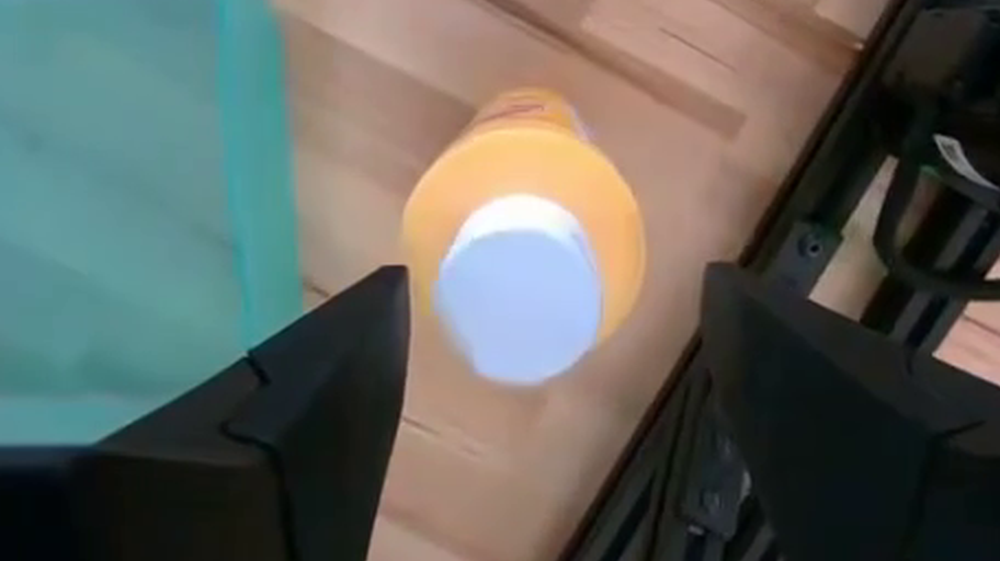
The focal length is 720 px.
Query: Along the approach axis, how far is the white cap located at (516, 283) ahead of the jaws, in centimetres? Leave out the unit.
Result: 0.7
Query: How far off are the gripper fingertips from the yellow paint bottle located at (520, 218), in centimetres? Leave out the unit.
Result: 1.7
